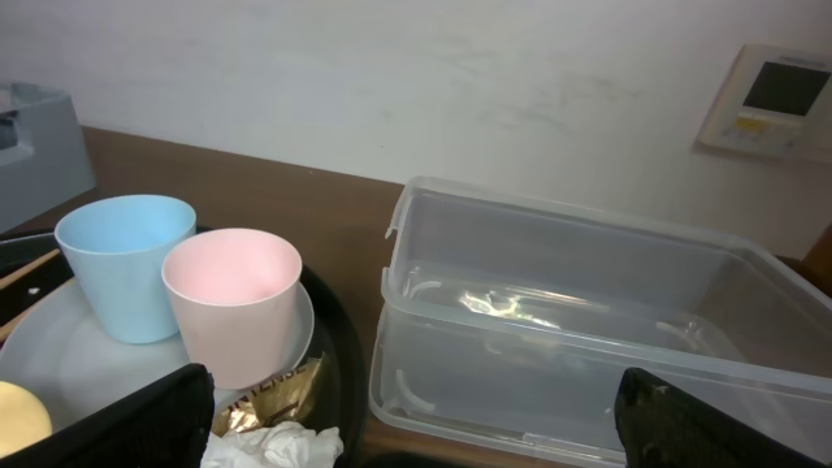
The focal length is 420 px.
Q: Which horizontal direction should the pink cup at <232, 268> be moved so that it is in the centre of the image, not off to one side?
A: right
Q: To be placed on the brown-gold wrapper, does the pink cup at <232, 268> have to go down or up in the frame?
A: down
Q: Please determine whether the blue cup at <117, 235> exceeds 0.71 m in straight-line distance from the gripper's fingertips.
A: No
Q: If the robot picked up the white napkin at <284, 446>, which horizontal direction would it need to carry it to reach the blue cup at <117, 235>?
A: left
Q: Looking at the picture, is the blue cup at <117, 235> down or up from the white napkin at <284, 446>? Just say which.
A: up
